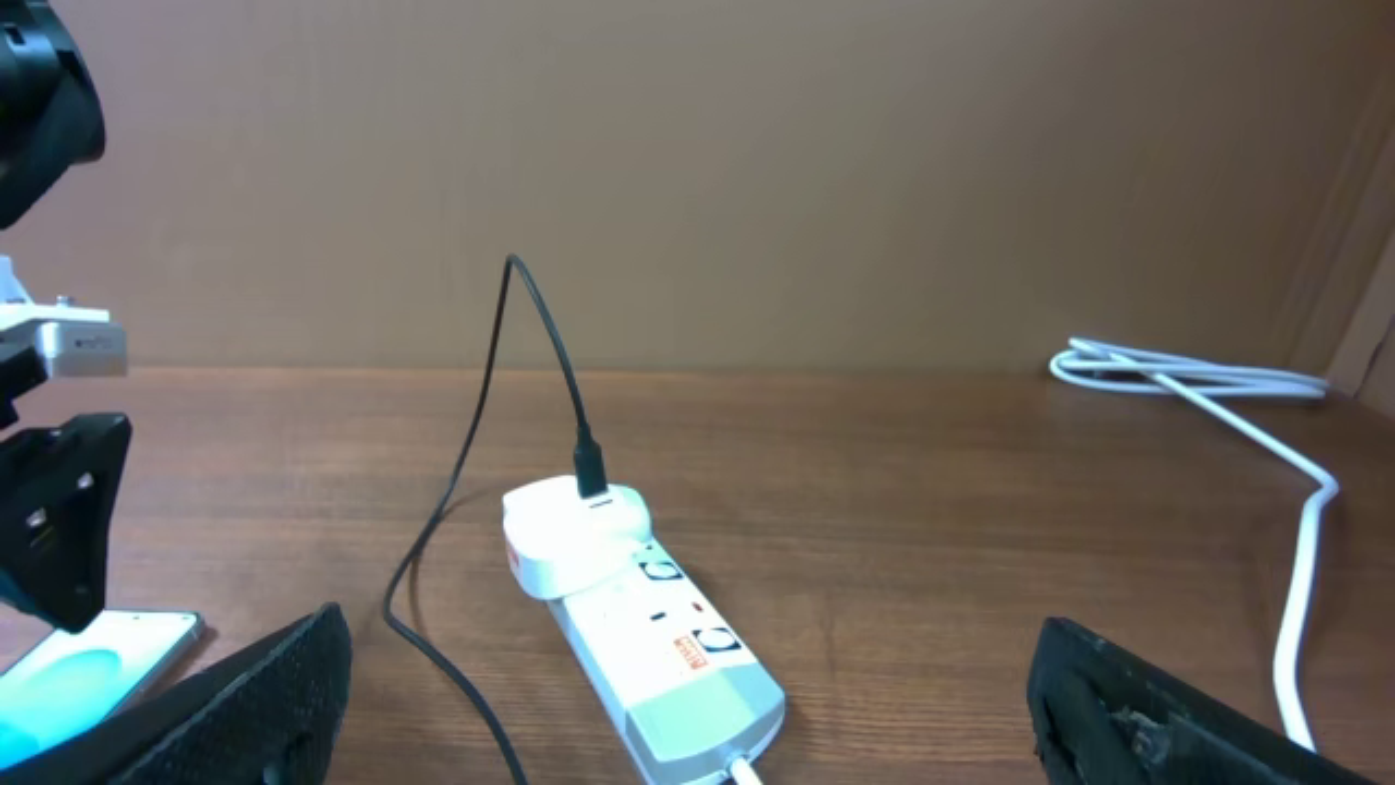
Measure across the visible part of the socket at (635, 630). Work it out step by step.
Physical span ≈ 6.5 cm
Edge pixels: (581, 666), (698, 591)
Span in the image = √((698 - 581)² + (666 - 591)²) = 139 px
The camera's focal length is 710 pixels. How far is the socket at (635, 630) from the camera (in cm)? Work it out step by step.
Distance from the camera = focal length × physical span / span in the image = 710 × 6.5 / 139 = 33.2 cm
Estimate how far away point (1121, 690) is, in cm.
7.6
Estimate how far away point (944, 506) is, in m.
0.448
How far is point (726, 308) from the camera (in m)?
0.627
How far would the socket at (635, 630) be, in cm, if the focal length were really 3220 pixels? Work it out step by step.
Distance from the camera = focal length × physical span / span in the image = 3220 × 6.5 / 139 = 150.6 cm
